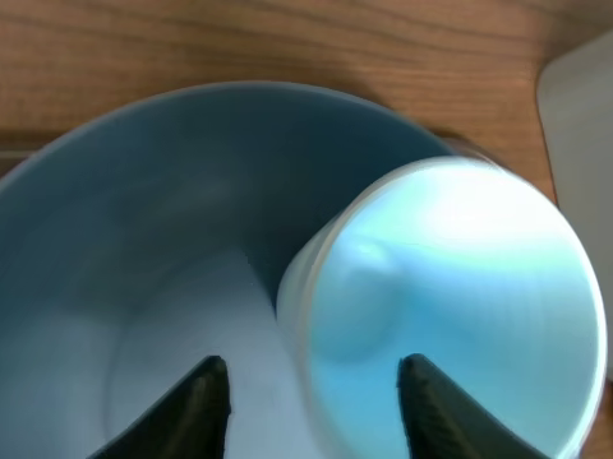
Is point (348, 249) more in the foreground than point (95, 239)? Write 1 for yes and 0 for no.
0
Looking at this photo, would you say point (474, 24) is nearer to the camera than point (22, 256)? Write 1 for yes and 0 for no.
0
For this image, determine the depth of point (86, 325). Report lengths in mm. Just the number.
139
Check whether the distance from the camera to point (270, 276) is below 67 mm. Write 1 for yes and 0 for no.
0
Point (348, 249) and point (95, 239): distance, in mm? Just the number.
94
